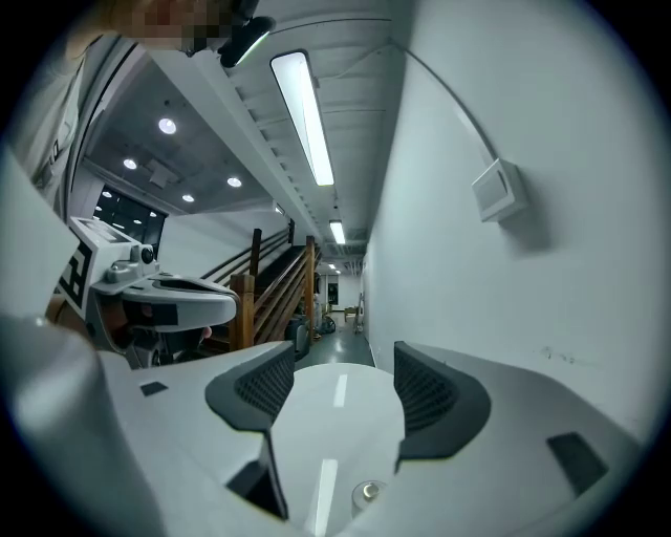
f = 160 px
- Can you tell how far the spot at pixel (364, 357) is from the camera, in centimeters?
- Its depth is about 258.6 cm.
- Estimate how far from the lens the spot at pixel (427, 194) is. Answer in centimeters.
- Its depth is about 53.7 cm.
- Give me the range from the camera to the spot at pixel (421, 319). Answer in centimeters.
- Depth: 61.6 cm.
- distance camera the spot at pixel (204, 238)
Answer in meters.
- It's roughly 2.227 m from the lens.
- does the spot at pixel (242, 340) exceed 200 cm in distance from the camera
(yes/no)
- No.
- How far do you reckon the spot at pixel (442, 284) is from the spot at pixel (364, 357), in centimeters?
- They're about 264.0 cm apart.
